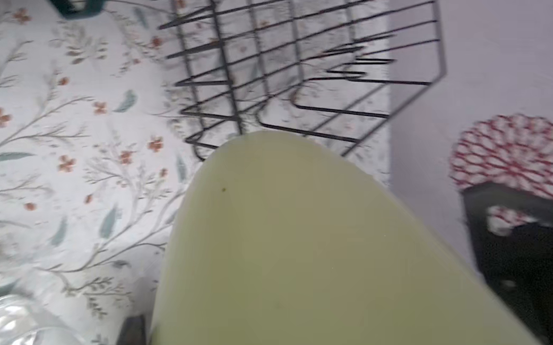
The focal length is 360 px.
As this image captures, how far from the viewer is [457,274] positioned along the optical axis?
0.089 metres

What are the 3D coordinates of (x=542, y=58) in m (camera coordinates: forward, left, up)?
(0.700, -0.395, 0.174)

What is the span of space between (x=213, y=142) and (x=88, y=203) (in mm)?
157

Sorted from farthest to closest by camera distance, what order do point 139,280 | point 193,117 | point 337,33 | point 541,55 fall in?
point 541,55
point 337,33
point 193,117
point 139,280

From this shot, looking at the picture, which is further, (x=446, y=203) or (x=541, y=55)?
(x=446, y=203)

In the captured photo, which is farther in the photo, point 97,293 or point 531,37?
point 531,37

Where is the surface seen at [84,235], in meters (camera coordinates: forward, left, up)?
(0.281, 0.163, -0.053)

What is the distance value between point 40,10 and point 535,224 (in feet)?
1.133

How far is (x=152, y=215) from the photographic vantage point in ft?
1.106

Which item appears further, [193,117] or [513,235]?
[193,117]

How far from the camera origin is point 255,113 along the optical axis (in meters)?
0.450

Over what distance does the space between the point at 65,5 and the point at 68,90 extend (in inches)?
3.05

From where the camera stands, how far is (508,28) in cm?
71.4

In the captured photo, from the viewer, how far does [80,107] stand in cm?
26.6

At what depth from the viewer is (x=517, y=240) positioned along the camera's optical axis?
0.836 ft

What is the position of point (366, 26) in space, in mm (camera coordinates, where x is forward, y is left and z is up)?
(675, -148, 239)

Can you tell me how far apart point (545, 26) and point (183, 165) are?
24.76 inches

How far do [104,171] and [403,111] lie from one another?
2.208 ft

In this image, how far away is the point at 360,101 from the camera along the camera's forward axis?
672 mm

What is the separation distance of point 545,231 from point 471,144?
0.564 meters

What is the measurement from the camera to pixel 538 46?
70.0 cm

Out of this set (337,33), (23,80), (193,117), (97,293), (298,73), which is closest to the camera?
(23,80)

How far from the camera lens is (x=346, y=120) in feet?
2.089
